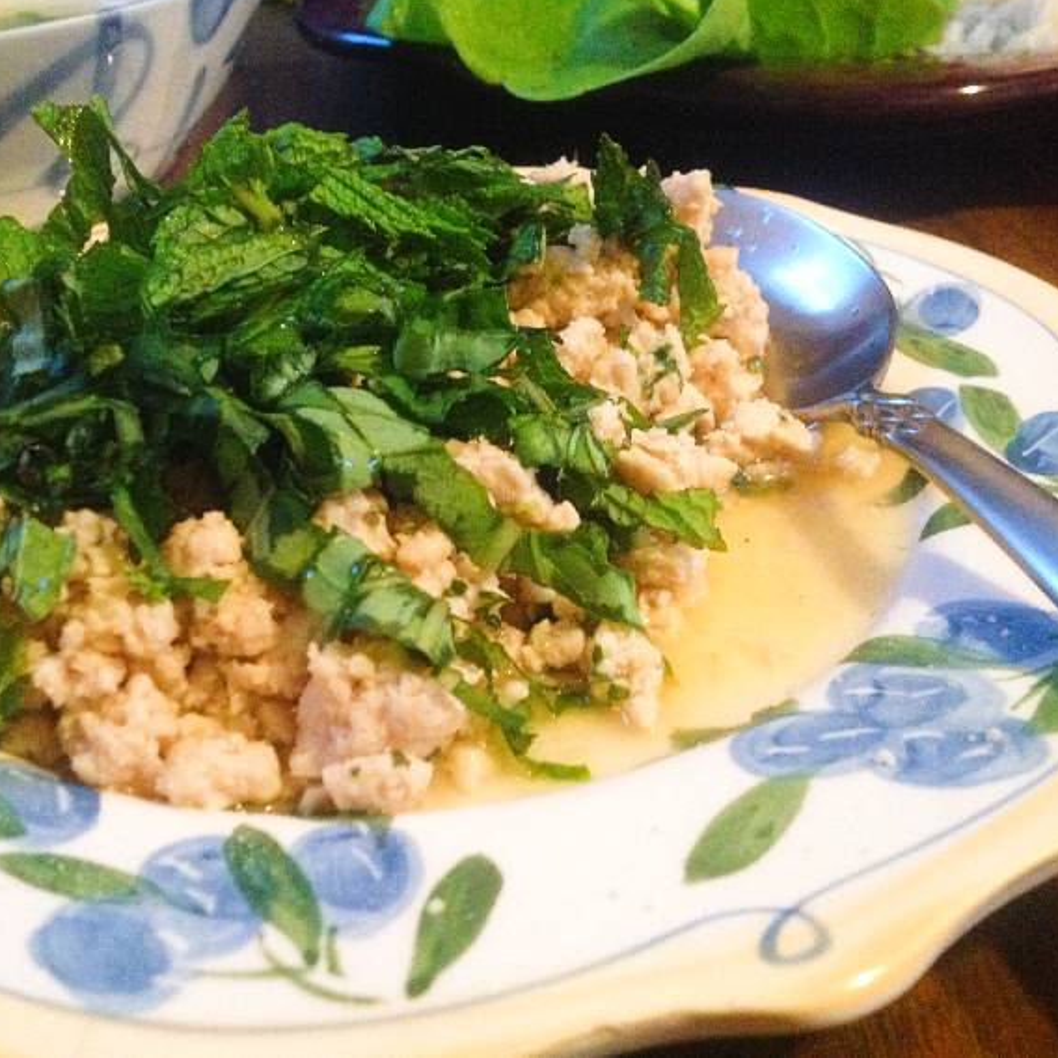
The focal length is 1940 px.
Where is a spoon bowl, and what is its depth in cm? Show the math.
Location: (811, 302)
Opposite edges: (736, 190), (857, 386)
Apparent size = √((857 - 736)² + (386 - 190)²) = 230 px
Actual size ≈ 5.0 cm
Distance = focal length × actual size / apparent size = 1940 × 5.0 / 230 = 42.2 cm
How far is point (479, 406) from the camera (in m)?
0.351
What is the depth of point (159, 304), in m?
0.337
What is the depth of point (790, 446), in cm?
39.1
